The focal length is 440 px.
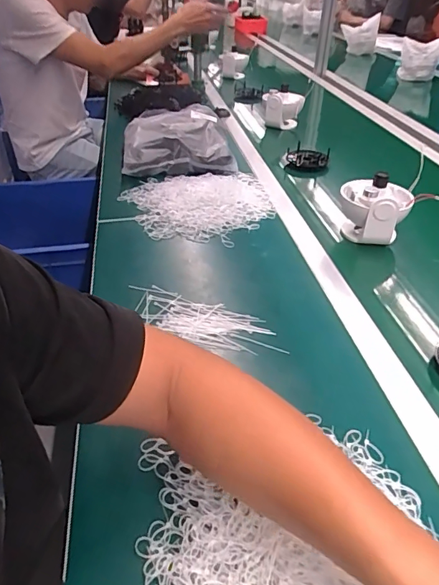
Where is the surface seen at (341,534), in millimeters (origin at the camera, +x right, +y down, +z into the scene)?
(76, 151, 293)

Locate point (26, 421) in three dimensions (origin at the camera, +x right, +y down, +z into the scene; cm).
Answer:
(-12.6, 8.4, 28.7)

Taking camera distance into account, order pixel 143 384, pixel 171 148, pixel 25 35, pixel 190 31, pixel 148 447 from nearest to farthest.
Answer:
pixel 143 384
pixel 148 447
pixel 171 148
pixel 25 35
pixel 190 31

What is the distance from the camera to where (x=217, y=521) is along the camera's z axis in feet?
1.292

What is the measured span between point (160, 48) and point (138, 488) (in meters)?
1.444

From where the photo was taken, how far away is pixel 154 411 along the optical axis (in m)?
0.368

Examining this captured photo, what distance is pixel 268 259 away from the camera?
2.479ft

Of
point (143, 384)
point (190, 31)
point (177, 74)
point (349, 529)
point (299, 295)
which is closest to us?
point (349, 529)

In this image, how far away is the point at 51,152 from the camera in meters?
1.454

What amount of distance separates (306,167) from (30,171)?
97.5 cm

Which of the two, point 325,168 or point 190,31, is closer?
point 325,168

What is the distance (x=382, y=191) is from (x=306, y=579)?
58.9cm

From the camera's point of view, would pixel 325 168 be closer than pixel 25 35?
Yes

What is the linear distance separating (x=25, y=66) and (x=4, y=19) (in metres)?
0.136

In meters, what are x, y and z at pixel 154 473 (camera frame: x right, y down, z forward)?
(-0.064, 0.177, 0.445)

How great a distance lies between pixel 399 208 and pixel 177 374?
538mm

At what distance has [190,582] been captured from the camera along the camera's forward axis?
360 mm

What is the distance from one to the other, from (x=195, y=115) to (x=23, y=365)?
0.962 meters

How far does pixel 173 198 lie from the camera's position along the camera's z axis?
0.878 metres

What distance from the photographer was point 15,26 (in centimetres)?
116.8

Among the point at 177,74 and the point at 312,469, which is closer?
the point at 312,469

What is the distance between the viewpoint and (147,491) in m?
0.430

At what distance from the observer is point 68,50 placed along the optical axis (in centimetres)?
122.5
